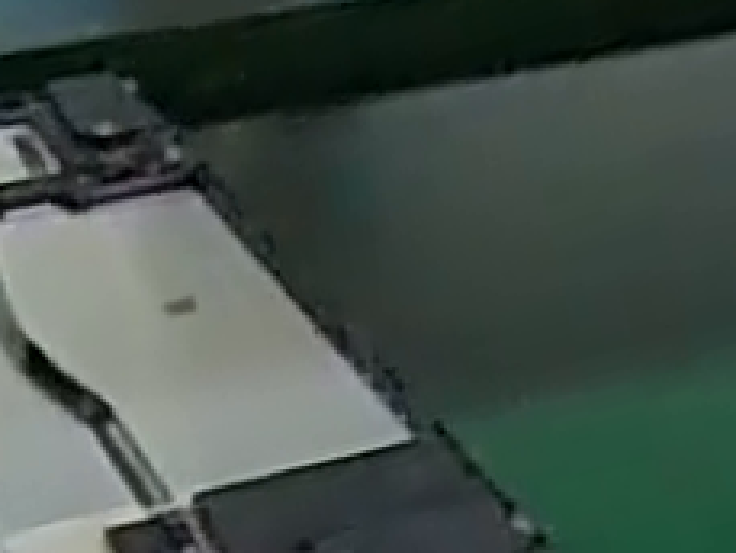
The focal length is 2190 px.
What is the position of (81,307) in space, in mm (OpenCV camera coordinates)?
(-64, 7, 487)

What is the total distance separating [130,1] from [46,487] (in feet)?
3.467

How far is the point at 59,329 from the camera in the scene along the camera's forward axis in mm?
478

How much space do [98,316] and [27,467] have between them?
2.24 inches

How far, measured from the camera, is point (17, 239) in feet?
1.689

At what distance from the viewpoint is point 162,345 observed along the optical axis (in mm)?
474

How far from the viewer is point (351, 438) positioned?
17.53 inches

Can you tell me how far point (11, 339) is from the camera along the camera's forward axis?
0.474 m

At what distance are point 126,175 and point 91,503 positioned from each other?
14.0 centimetres

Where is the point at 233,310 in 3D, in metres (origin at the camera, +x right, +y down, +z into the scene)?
(-0.030, 0.007, 0.486)

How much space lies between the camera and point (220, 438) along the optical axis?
0.445 meters

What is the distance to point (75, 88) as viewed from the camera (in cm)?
58.8

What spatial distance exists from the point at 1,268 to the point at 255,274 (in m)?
0.059

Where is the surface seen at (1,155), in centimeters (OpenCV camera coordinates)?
(-9.3, -3.1, 55.5)

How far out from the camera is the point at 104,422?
44.9 cm

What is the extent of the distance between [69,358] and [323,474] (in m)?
0.073

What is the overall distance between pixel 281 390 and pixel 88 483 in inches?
1.99

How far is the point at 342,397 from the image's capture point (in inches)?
18.10
